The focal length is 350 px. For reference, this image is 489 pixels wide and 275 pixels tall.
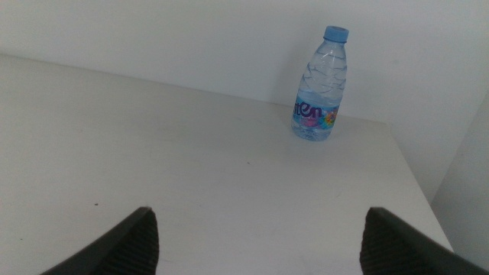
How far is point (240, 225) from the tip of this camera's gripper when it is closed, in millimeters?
244

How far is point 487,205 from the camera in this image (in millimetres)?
548

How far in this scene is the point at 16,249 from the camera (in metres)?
0.294

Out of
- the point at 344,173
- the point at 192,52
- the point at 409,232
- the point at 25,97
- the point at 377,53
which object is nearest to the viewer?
the point at 409,232

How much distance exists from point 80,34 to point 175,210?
443 mm

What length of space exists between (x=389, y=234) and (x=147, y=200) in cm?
30.9

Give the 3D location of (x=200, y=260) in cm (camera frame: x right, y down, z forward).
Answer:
(-3.9, 11.0, 31.1)

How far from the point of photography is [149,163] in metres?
0.428

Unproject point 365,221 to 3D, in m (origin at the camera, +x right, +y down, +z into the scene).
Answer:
(0.135, 0.094, 0.388)

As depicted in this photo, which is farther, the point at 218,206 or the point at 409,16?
the point at 409,16

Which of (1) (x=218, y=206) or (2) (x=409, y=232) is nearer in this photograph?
(2) (x=409, y=232)

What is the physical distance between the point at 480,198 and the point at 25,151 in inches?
26.40

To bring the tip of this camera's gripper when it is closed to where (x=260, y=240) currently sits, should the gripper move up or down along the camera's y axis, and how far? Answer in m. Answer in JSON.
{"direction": "down", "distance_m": 0.070}

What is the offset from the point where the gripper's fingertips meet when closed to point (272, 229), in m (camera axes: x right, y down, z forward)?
(0.023, 0.064, 0.239)

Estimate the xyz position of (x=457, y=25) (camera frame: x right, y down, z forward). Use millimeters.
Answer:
(338, -178, 550)

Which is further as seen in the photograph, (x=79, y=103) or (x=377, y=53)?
(x=377, y=53)

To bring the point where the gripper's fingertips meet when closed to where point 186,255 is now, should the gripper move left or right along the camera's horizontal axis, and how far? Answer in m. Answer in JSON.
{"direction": "left", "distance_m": 0.058}

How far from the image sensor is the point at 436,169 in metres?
0.672

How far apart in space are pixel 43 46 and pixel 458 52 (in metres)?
0.737

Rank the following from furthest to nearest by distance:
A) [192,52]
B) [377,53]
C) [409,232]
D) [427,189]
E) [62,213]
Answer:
[427,189] > [192,52] > [377,53] > [62,213] > [409,232]

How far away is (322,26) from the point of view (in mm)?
578

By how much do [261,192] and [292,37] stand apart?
30.4 cm

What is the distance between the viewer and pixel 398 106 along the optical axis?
0.625 metres

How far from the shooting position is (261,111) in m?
0.620

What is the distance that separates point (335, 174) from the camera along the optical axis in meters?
0.467

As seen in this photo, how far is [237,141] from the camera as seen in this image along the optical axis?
510 mm

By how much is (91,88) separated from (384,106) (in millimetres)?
515
